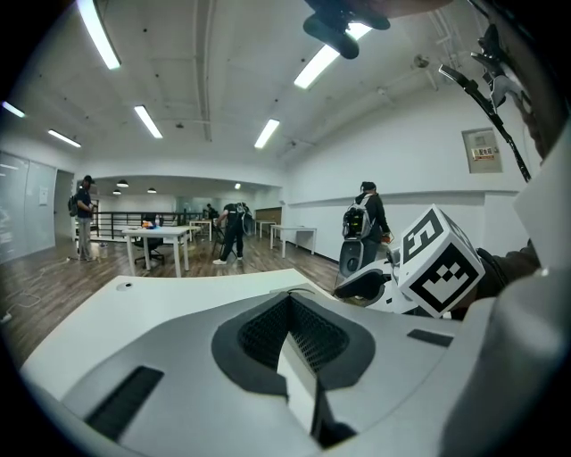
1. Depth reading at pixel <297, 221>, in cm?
430
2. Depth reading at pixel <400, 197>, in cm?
169
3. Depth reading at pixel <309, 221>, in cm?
377
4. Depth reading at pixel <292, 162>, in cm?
438
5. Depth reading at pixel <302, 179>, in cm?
386
